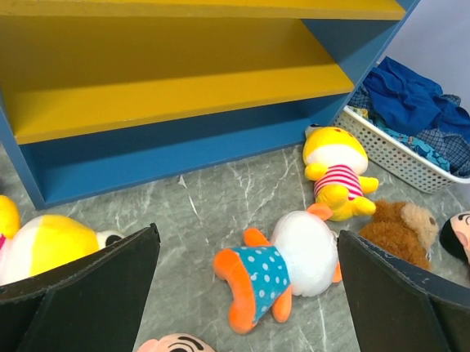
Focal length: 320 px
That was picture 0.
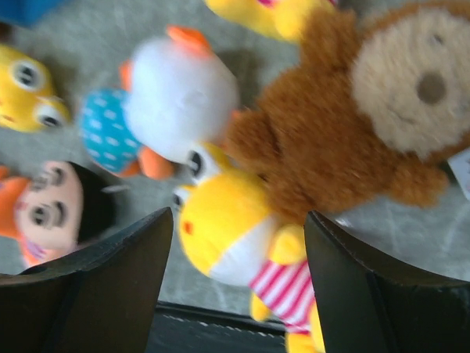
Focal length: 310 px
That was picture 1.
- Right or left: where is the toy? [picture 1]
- left
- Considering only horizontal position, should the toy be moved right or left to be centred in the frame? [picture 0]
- left
